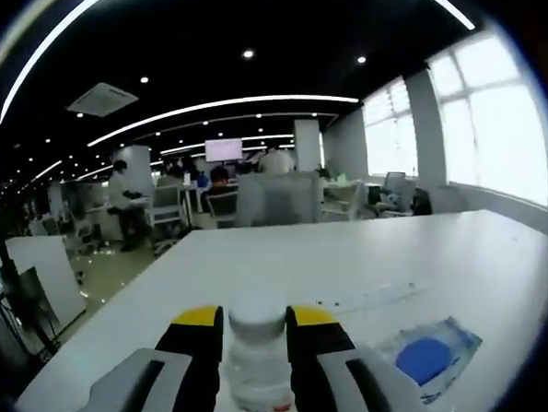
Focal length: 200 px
Is pixel column 186, row 363 or is pixel column 123, row 145 the farther one from the camera? Answer in JSON. -> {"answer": "pixel column 123, row 145"}
Is pixel column 368, row 122 further away from the camera than pixel column 160, row 202? Answer in JSON. -> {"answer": true}
Compare the depth of pixel column 372, row 212 and pixel column 399, row 88. Which is farther? Answer in JSON. -> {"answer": "pixel column 399, row 88"}
Please report the distance between the lens and pixel column 424, row 186. [feet] Answer in JSON. -> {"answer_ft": 7.9}
How far is pixel column 368, row 122 from pixel column 186, row 363 in feet? Answer in JSON. -> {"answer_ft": 16.5}
Compute the norm of the vector from pixel column 123, row 145 to pixel column 372, row 212. [feet] Answer in JSON. -> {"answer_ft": 19.3}
